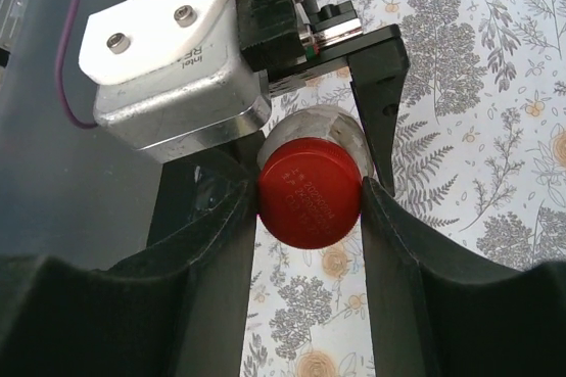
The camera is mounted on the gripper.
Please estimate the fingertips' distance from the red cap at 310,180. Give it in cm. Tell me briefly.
1.6 centimeters in a straight line.
